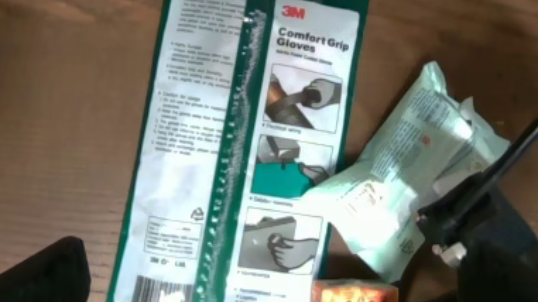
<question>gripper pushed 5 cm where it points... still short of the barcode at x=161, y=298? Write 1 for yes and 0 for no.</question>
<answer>1</answer>
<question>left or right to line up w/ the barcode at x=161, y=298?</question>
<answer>Left, no doubt.</answer>
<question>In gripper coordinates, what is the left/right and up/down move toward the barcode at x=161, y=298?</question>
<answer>You'd move 6.6 cm left and 15.8 cm down.</answer>
